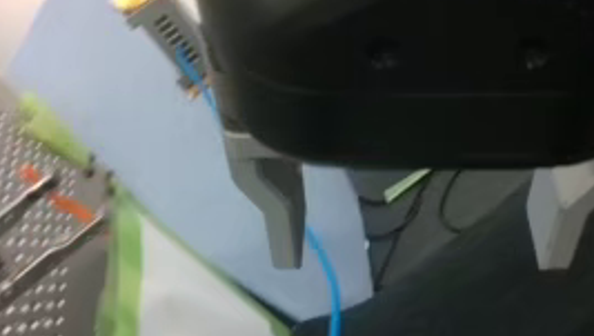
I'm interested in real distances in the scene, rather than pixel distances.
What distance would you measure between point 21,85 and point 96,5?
271 millimetres

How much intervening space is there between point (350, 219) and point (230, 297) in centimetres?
46.2

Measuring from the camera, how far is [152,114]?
959mm

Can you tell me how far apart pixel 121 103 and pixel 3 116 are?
0.277 m

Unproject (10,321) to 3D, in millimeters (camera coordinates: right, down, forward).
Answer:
(-186, 101, 459)

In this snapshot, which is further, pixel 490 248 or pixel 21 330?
pixel 490 248

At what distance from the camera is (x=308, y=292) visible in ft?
3.270

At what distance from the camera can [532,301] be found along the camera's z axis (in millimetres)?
735

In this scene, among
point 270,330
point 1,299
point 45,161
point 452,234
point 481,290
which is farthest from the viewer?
point 452,234

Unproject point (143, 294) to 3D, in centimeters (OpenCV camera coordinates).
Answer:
(-14.2, 11.8, 64.2)

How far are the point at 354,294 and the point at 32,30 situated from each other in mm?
598

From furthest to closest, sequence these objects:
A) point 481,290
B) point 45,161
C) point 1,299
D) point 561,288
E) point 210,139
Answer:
point 210,139
point 481,290
point 561,288
point 45,161
point 1,299

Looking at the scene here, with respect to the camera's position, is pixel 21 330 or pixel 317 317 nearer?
pixel 21 330

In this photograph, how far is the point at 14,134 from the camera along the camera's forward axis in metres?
0.648

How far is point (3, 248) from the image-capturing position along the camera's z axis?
1.671 ft

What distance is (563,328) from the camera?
0.702 metres

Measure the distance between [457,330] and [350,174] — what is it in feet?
2.089

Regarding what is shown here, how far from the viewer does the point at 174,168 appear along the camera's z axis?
92.2 centimetres

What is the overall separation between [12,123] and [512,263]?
0.549 m

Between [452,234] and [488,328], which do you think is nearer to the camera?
[488,328]

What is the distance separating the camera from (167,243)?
2.583 ft

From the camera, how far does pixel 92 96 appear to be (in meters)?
0.885

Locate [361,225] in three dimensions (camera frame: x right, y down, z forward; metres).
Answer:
(0.122, 0.109, 1.273)
